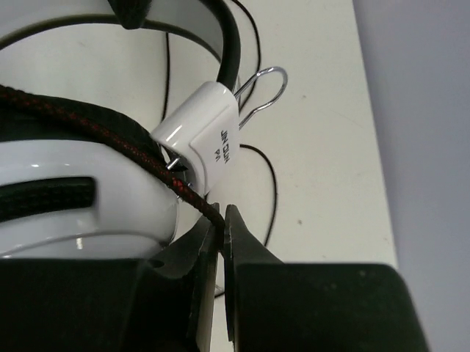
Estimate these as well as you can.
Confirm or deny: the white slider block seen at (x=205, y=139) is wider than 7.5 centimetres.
no
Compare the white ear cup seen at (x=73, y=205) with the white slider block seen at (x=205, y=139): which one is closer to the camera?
the white ear cup
